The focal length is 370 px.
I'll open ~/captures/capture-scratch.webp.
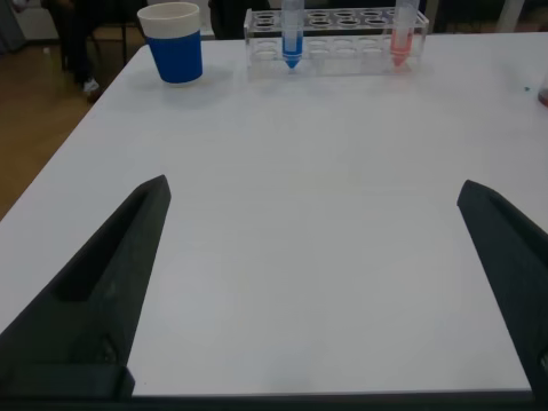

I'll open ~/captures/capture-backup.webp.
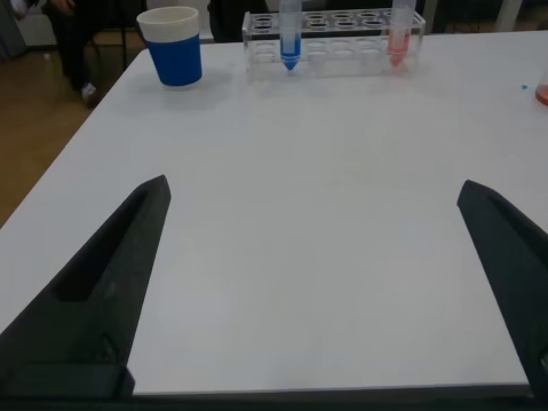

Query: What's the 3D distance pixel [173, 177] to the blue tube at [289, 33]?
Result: Roughly 10 inches.
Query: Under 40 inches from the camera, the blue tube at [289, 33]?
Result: Yes.
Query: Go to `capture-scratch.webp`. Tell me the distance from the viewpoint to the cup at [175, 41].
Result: Roughly 18 inches.
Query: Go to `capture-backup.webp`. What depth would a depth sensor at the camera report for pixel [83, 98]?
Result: Roughly 81 inches.
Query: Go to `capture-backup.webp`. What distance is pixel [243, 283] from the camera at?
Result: Roughly 11 inches.
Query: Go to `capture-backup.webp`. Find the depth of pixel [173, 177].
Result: Roughly 14 inches.
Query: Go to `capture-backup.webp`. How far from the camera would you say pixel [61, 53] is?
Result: Roughly 78 inches.
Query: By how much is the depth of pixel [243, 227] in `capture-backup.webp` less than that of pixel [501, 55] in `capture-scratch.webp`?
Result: 9 inches.
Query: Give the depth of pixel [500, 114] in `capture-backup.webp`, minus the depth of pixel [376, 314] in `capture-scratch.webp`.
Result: 7 inches.
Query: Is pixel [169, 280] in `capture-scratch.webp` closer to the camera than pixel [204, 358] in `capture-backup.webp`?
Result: No.
